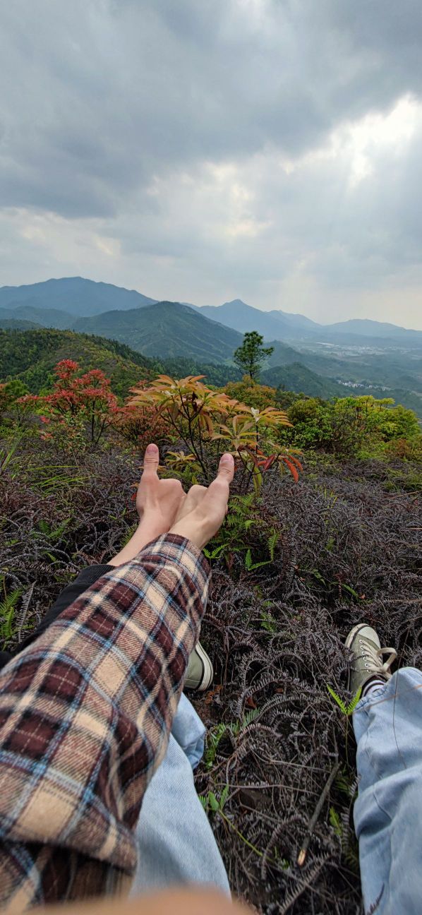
The distance separating the sneaker @ [367, 657] and the twig @ [317, 815] is roughly 14.9 in.
From the camera's viewpoint, the closer of the sneaker @ [367, 657] and the twig @ [317, 815] is the twig.
Of point [282, 784] and point [248, 419], the shallower in depth is point [282, 784].
Point [310, 642] lies at roughly 38.0 in from the camera.
